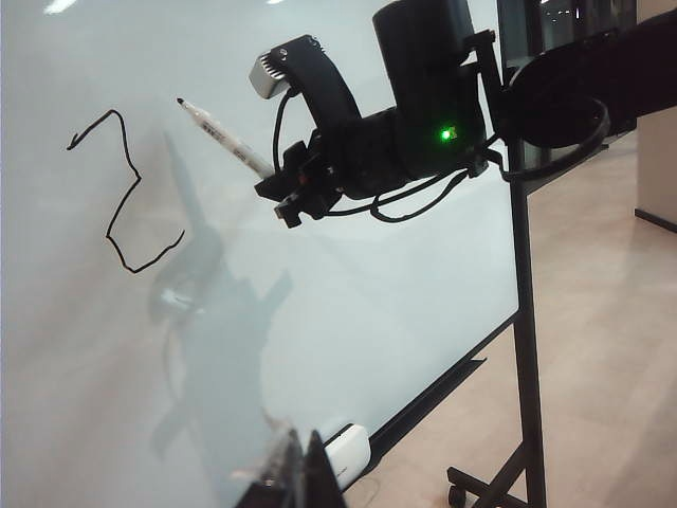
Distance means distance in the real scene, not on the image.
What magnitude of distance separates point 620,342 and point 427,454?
980 mm

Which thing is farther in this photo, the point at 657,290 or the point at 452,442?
the point at 657,290

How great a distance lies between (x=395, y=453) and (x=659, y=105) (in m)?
1.534

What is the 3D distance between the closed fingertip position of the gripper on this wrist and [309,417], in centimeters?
55.3

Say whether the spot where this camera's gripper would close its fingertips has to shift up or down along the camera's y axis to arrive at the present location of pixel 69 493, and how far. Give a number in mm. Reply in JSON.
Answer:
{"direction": "down", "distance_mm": 174}

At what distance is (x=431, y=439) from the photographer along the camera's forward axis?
64.62 inches

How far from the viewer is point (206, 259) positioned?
1.623ft

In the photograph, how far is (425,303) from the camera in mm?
770

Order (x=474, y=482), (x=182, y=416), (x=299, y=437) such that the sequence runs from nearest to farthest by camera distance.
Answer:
(x=182, y=416) < (x=299, y=437) < (x=474, y=482)

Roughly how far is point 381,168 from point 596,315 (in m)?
2.183

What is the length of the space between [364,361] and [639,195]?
10.282 feet

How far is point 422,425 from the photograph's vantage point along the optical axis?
1714 mm

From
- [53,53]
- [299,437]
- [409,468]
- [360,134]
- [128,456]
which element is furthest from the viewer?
[409,468]

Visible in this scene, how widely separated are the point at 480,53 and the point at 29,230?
0.363m

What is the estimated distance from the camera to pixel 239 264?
0.522 meters

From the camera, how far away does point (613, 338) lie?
2011 mm

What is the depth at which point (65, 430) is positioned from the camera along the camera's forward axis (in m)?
0.419

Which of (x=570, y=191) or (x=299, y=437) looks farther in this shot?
(x=570, y=191)

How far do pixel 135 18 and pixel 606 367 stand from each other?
1.942 meters

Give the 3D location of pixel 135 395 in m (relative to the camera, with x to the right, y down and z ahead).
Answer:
(-0.201, 0.133, 0.459)

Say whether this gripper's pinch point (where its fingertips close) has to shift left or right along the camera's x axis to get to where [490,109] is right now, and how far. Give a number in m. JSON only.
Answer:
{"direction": "right", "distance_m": 0.098}

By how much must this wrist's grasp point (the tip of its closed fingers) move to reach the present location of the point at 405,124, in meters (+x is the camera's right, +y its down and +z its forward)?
(0.048, -0.126, 0.228)

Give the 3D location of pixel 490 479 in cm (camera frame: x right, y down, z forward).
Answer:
(42.4, 66.8, 143.5)

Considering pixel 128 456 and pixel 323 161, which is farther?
pixel 128 456

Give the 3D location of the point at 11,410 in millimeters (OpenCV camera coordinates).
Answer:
(-272, 125, 388)

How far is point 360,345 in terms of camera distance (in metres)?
0.672

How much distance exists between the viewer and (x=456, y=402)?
179.5 cm
